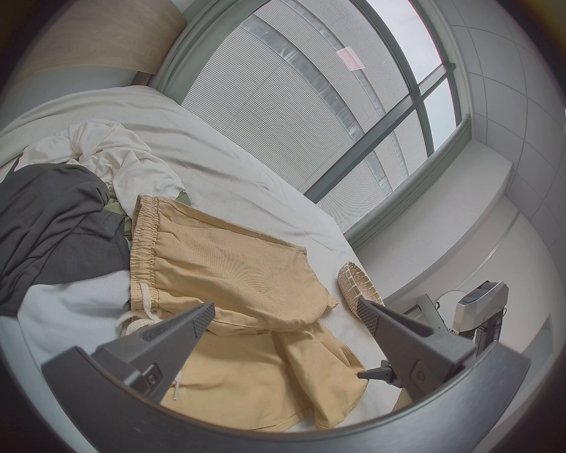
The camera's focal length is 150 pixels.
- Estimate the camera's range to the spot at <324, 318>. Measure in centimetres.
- 35.7 cm.
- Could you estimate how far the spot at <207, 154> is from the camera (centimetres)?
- Around 50.4 cm.
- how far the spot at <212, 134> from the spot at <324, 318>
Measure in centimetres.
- I'd say 97.0 cm.
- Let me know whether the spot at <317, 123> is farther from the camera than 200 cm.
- No.
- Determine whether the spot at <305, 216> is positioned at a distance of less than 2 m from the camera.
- Yes.
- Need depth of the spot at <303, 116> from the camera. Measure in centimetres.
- Close to 102.6 cm.
